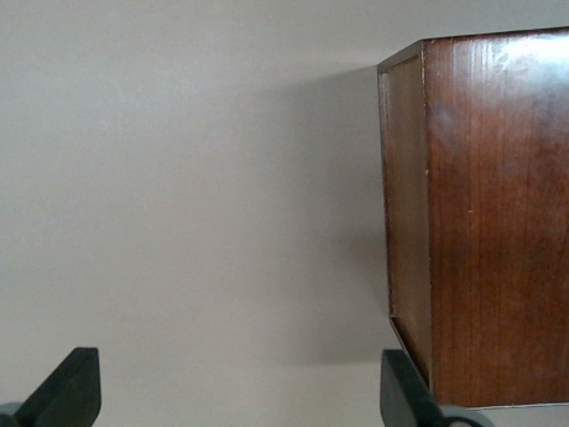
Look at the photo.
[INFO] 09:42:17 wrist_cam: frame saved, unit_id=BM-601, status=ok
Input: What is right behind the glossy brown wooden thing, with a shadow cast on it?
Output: a plain pale wall
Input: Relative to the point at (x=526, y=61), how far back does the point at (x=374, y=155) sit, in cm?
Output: Along the depth axis, the point at (x=374, y=155) lies beyond the point at (x=526, y=61) by 22.3 cm.
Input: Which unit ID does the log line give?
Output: The log line gives the unit ID as BM-601.
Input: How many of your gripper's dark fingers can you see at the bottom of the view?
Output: two fingers
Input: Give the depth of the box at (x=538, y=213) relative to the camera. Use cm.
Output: The depth of the box at (x=538, y=213) is 42.6 cm.
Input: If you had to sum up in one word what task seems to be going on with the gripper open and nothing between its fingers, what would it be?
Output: Reaching
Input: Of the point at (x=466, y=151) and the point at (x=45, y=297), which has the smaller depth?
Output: The point at (x=466, y=151) and the point at (x=45, y=297) differ in depth, and the closer of them is the point at (x=466, y=151).
